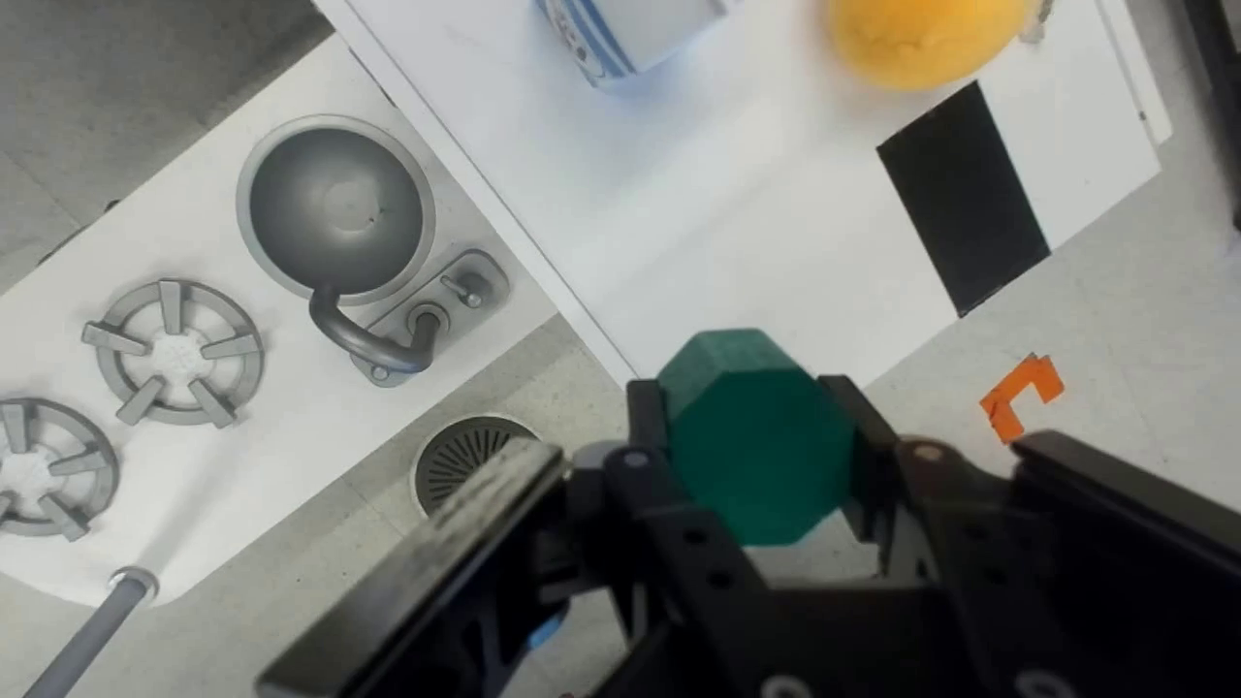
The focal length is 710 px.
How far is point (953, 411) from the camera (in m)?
1.336
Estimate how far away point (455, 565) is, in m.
0.095
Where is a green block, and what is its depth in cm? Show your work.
Position in the image: (761, 447)
Edge pixels: (674, 357), (832, 512)
Size in the image = sqrt((832 - 674)^2 + (512 - 357)^2) = 221 px
True size ≈ 5.0 cm
Distance = focal length * true size / size in the image = 710 * 5.0 / 221 = 16.1 cm
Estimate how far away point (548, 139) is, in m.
0.264
